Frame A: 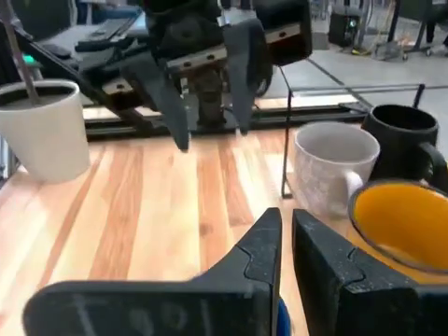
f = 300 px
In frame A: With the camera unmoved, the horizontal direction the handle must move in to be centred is left.
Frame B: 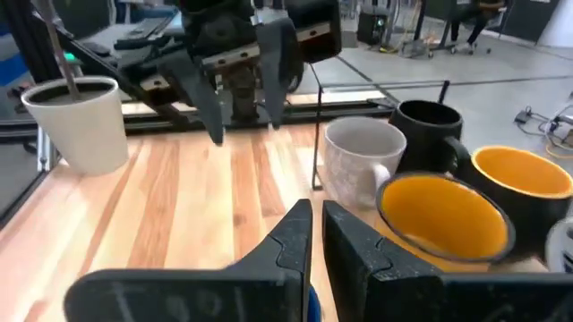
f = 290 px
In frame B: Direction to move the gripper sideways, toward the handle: right.
